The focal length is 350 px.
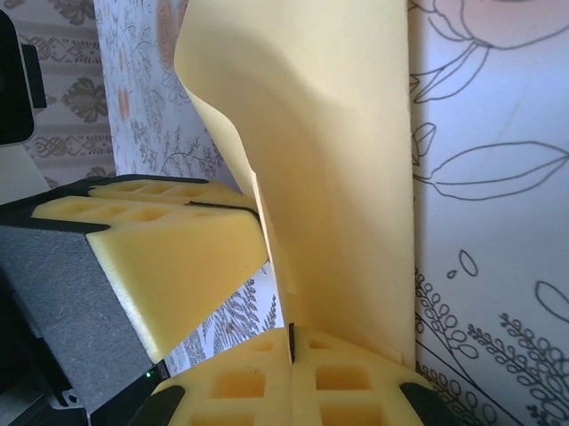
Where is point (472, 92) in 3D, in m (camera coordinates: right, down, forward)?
(0.029, -0.019, 0.053)

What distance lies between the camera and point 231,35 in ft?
0.343

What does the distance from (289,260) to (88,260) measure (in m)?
0.050

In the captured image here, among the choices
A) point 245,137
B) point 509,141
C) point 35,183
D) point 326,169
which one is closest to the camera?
point 509,141

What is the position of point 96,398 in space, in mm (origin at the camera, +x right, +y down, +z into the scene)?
(-52, 51, 94)

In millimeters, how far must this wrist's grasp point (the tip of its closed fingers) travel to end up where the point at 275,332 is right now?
11

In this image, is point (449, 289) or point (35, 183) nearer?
point (449, 289)

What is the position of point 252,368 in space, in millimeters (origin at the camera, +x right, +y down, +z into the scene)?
(-7, 32, 70)

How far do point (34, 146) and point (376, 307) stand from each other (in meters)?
0.622

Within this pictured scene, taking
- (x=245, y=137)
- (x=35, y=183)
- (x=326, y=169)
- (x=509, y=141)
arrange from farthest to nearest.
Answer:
(x=35, y=183) → (x=245, y=137) → (x=326, y=169) → (x=509, y=141)

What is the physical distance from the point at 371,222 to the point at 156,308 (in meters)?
0.053

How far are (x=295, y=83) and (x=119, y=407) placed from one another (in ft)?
1.317

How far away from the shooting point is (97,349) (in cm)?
8.7

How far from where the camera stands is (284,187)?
95 millimetres

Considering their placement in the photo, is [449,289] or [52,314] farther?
[52,314]

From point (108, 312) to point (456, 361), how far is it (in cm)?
7.6

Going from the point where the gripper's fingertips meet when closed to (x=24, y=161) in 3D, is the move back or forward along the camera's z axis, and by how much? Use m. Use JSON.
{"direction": "forward", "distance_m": 0.032}

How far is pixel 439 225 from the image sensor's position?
0.062 meters

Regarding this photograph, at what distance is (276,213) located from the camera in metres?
0.098

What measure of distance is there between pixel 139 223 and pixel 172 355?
29.4 cm

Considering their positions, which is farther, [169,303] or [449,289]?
[169,303]

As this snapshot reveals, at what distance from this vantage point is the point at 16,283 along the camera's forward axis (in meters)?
0.088

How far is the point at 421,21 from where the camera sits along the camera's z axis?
58 mm

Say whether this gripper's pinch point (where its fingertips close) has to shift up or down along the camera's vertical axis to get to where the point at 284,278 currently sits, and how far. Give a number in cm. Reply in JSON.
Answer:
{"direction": "up", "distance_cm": 1.7}

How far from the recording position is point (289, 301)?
9.8 cm

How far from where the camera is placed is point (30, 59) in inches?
4.76

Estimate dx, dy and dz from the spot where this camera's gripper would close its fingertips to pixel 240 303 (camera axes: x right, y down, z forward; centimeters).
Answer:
(-2.2, 0.5, 6.0)
